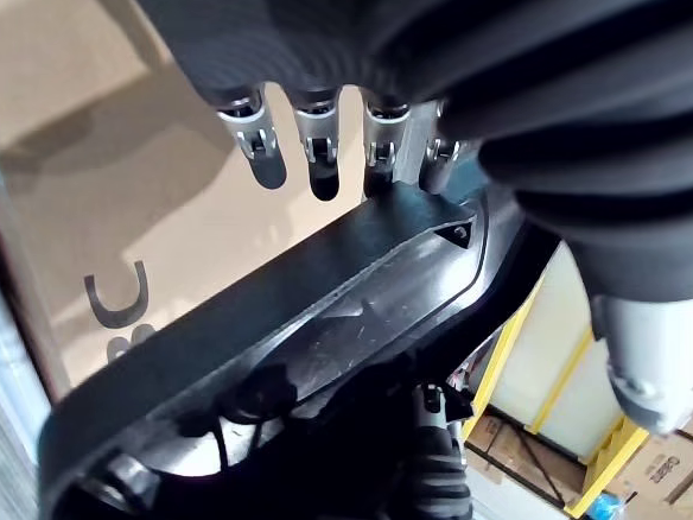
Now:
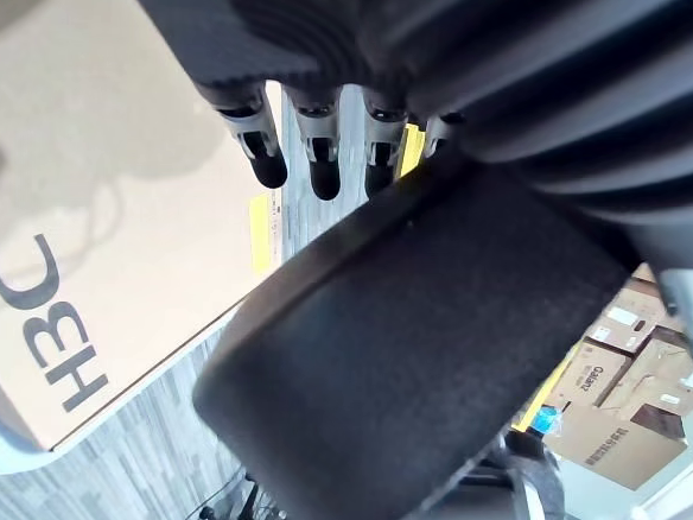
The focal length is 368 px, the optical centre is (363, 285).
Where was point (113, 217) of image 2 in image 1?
[203, 250]
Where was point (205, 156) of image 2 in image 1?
[293, 198]
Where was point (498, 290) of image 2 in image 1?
moved
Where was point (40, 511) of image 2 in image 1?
hidden
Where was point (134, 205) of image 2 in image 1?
[224, 240]
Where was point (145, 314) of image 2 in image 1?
hidden
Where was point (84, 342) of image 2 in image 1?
hidden
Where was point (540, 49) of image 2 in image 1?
on the gripper
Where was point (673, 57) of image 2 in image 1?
on the gripper
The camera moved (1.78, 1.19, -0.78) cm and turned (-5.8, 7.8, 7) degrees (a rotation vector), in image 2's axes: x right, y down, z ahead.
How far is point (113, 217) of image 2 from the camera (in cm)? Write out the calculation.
In image 1: (203, 250)
Lens distortion: small
With the camera's turn undone = (203, 250) rotated by (5.8, -7.8, -7) degrees = (131, 233)
Disparity in x = 131 − 113 = 18 px
Pixels from centre = 131 − 363 = -232 px
Depth = (focal length × move right − pixels from centre × move ahead) ÷ disparity = (368 × 1.78 − (-232) × (-0.78)) ÷ 18 = (655.04 − 180.96) ÷ 18 = 474.08 ÷ 18 = 26.3 cm
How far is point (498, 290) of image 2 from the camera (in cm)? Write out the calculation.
In image 1: it moved, so can't triangulate
Depth by eye ≈ 6.9 cm
